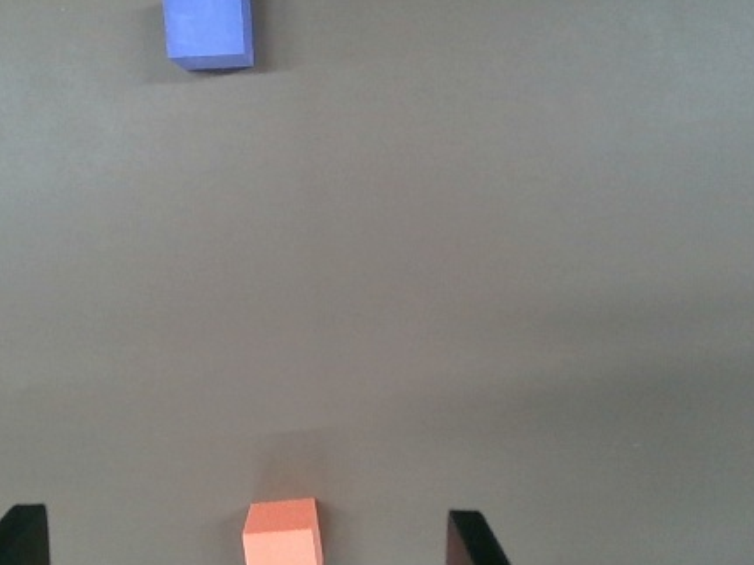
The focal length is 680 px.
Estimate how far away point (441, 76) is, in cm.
56.4
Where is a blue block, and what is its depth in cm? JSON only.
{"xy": [207, 6], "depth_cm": 50.8}
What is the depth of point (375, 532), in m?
0.629
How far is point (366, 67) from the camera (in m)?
0.566
